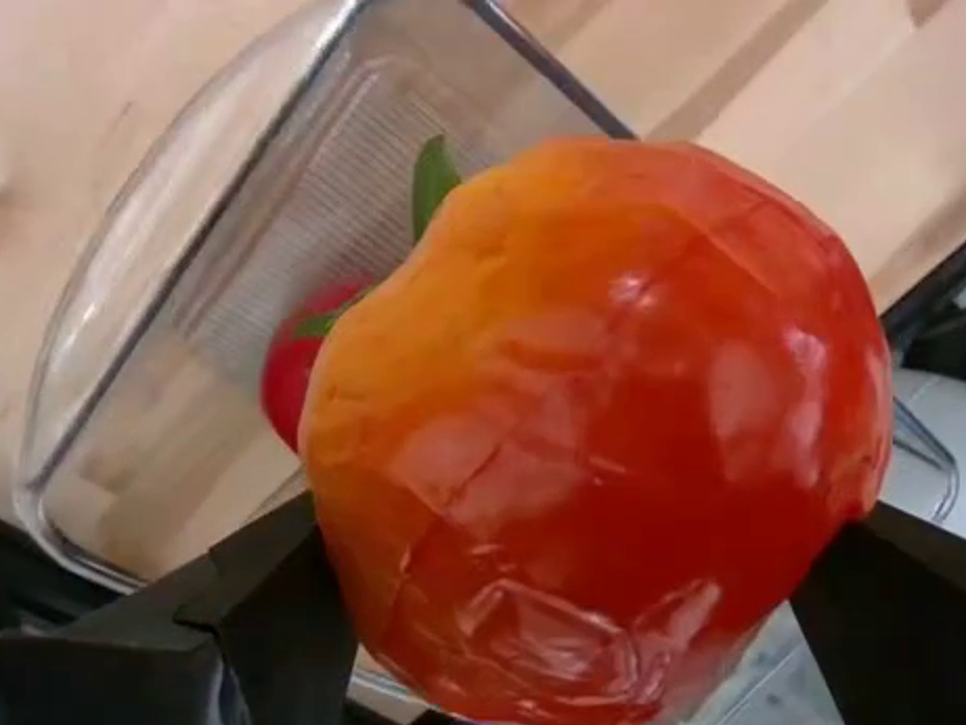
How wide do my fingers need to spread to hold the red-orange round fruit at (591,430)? 2.9 inches
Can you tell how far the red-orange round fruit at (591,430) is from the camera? 2.7 inches
